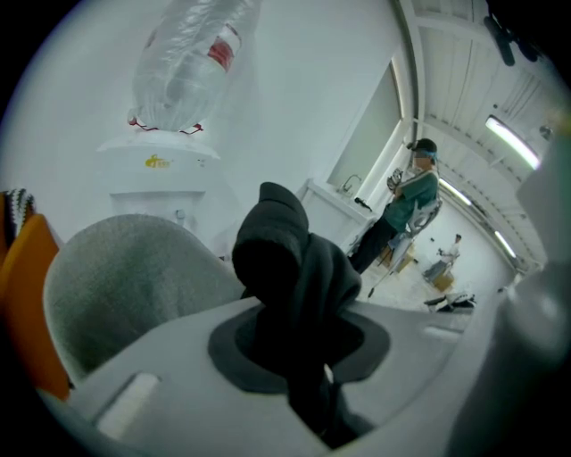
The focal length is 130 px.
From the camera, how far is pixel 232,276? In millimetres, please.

276 mm

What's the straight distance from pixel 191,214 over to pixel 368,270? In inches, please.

92.4 in

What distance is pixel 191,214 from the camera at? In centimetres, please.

35.9 cm

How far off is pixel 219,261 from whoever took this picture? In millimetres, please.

262 mm

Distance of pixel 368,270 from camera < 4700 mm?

Yes

